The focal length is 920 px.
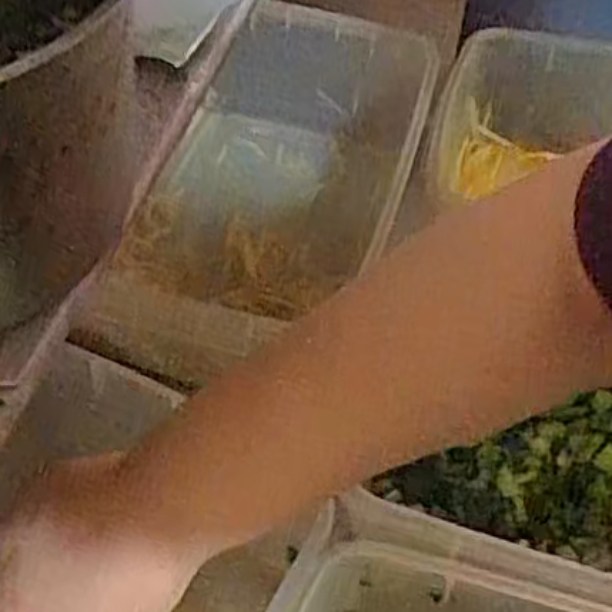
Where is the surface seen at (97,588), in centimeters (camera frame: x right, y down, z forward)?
(-9.0, 12.1, 39.3)

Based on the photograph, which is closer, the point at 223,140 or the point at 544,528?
the point at 544,528

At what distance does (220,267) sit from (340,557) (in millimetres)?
301

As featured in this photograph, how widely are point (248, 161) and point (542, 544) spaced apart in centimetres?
39.5

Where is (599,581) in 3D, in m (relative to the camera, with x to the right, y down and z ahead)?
(0.135, 0.127, 0.417)

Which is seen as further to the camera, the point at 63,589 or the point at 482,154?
the point at 482,154

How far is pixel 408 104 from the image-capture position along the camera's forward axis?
2.637 feet

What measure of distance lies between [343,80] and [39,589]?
1.731 ft

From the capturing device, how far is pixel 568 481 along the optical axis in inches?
20.85

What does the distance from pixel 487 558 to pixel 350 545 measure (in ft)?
0.212

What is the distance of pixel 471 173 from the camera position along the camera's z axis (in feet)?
2.614

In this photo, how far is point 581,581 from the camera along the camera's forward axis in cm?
41.8

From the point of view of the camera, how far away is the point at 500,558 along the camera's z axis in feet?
1.394

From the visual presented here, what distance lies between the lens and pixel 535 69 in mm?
754

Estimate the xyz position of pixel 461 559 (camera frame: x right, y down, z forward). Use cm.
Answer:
(7.2, 11.8, 42.3)

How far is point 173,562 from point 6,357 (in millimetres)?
128

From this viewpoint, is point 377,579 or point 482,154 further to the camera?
point 482,154

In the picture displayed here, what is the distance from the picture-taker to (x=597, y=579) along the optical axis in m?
0.418

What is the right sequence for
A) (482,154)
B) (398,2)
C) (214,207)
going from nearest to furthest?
1. (214,207)
2. (482,154)
3. (398,2)

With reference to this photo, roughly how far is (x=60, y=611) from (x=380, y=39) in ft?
1.728

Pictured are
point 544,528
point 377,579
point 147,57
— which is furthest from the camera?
point 544,528

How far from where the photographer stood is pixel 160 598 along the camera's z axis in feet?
1.266

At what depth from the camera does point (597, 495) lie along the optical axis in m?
0.530
